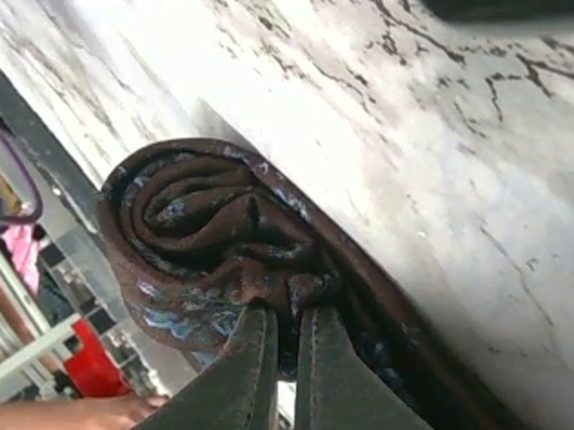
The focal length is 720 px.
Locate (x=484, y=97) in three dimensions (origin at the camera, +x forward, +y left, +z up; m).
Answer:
(0.078, -0.022, 0.013)

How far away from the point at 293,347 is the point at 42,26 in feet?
0.589

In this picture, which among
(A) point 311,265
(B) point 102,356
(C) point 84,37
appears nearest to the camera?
(A) point 311,265

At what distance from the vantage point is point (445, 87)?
83mm

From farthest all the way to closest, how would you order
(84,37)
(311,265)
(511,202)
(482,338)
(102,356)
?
(102,356) → (84,37) → (311,265) → (482,338) → (511,202)

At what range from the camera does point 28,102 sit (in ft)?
1.310

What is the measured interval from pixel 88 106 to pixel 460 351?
18.3 centimetres

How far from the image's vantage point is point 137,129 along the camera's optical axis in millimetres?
224

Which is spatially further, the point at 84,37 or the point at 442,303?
the point at 84,37

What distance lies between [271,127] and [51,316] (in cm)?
222.5

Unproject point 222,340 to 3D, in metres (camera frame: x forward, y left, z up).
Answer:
(0.144, 0.013, -0.025)

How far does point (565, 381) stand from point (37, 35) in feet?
0.751

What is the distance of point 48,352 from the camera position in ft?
7.227

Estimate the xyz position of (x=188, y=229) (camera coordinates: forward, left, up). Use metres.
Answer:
(0.145, 0.020, -0.003)

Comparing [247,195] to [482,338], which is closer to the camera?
[482,338]

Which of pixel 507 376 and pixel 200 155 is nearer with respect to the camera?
pixel 507 376

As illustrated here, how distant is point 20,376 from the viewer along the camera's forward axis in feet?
7.286

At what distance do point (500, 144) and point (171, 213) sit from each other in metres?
0.080

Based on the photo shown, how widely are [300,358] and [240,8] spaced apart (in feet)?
0.184

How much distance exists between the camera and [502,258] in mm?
95

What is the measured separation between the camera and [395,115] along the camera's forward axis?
0.314 feet

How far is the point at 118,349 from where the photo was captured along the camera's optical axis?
966 millimetres

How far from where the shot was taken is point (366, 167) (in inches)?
4.41
